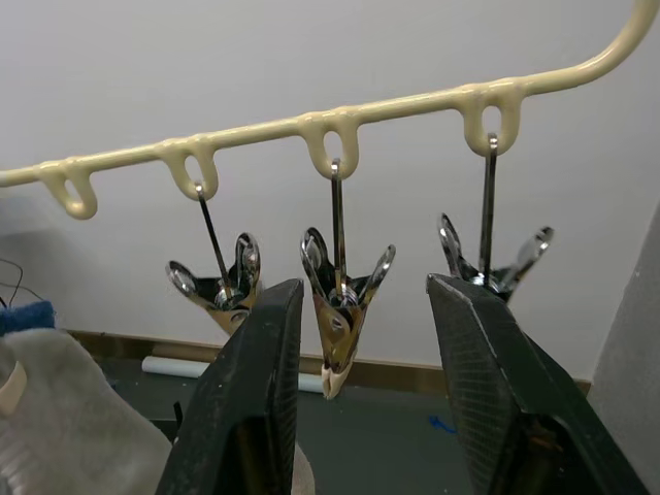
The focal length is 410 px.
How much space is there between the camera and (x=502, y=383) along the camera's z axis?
0.064 meters

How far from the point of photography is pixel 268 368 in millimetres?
66

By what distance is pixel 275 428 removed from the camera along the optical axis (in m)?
0.061

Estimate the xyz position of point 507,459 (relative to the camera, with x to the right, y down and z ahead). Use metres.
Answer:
(0.029, 0.035, 0.064)

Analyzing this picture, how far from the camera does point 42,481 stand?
0.162m

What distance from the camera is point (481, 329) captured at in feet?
0.239

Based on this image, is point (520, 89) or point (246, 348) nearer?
point (246, 348)

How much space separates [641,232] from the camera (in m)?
0.761

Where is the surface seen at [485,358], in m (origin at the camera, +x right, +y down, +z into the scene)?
(0.028, 0.020, 0.070)

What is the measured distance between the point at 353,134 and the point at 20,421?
182 millimetres

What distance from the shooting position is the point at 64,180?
187mm

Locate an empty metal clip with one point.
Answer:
[341,299]

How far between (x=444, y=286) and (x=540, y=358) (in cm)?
3.0

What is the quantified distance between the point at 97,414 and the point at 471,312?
0.622 ft

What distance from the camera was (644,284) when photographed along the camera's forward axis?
745 mm

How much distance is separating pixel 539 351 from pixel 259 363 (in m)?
0.048

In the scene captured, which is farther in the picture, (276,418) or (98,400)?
(98,400)

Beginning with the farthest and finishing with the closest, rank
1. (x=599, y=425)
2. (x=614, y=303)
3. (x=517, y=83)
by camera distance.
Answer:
(x=614, y=303)
(x=517, y=83)
(x=599, y=425)
